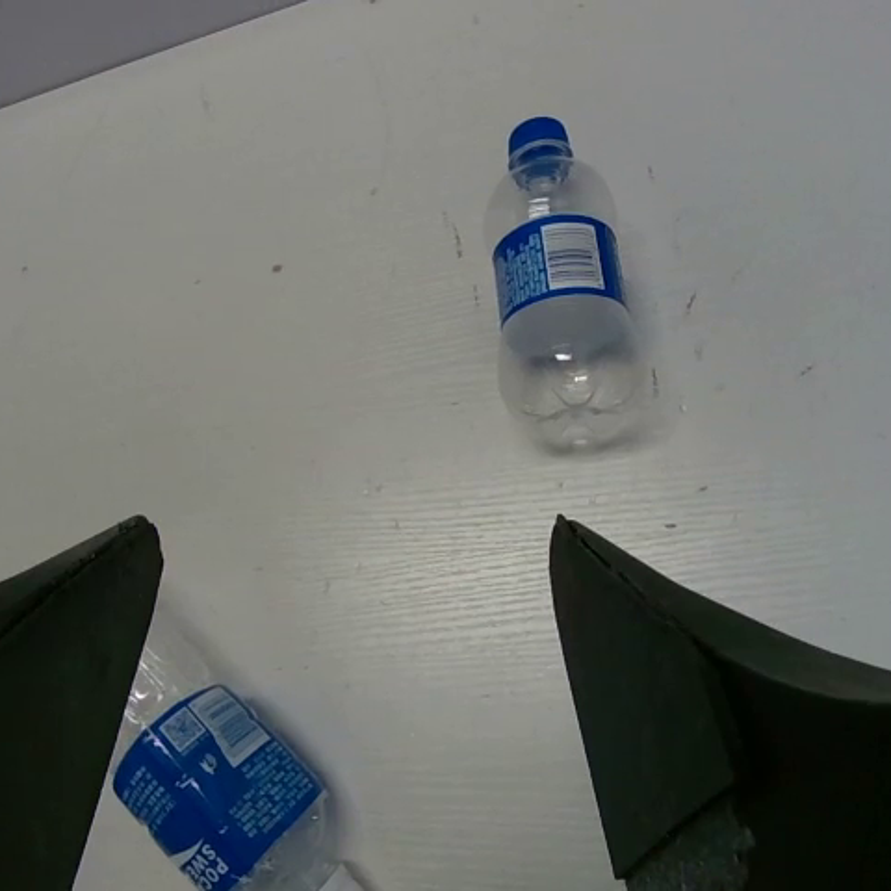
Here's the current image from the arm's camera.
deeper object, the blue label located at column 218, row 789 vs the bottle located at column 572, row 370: bottle
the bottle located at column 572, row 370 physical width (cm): 5.4
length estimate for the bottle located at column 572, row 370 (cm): 16.4
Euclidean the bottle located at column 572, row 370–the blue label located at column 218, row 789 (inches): 9.6
